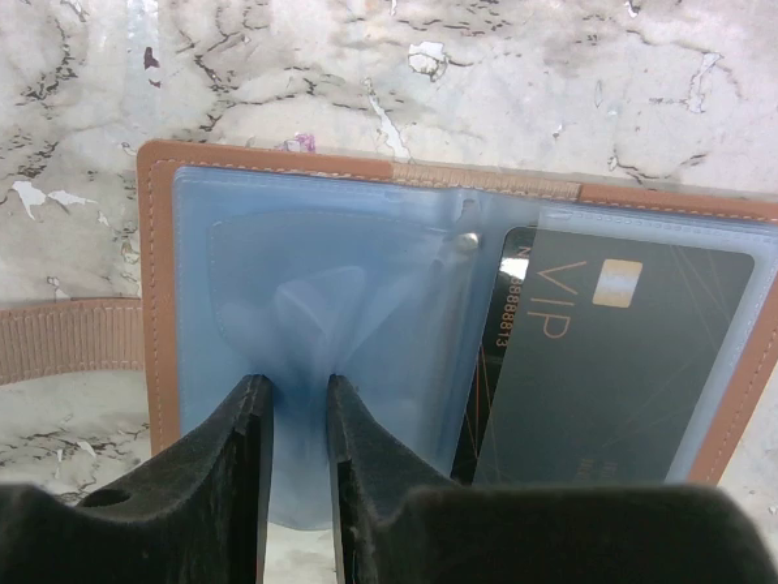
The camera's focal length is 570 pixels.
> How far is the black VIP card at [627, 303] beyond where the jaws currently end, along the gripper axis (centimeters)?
Looks like 0.9 cm.
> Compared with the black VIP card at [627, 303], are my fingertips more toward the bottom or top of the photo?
The fingertips are closer to the bottom edge than the black VIP card at [627, 303].
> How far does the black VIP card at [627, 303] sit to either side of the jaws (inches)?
For the black VIP card at [627, 303]: 3.2 in to the right.
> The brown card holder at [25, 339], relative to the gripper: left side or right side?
Should be left.
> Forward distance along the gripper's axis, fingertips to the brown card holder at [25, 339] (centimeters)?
That'd be 1.2 cm.
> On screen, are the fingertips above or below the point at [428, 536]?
The fingertips appear above the point at [428, 536] in the image.
